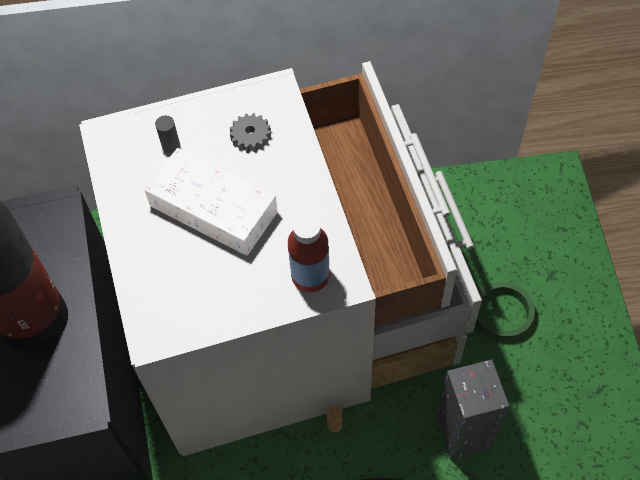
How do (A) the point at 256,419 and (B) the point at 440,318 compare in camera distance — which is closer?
(B) the point at 440,318

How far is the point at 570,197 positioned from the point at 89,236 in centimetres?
81.2

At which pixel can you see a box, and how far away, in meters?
[471, 409], 1.267 meters

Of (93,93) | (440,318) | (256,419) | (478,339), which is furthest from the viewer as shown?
(93,93)

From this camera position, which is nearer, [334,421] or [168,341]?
[168,341]

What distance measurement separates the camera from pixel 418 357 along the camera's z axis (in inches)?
55.92

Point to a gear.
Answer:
(250, 126)

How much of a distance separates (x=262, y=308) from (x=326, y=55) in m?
0.745

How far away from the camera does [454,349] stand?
1436 millimetres

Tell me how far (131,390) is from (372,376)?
0.354m

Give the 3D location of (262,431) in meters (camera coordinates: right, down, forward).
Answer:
(-0.087, 0.289, 1.453)

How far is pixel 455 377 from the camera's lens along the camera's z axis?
128.9 cm

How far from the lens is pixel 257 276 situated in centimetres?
117.8

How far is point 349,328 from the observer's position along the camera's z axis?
47.78 inches

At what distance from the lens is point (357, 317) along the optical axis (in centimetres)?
119.2

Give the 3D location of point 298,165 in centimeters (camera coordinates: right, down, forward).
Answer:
(-2.8, -9.7, 125.5)

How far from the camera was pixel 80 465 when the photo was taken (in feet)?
4.111

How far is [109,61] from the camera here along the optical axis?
5.596 ft

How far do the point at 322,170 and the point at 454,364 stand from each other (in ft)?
1.385
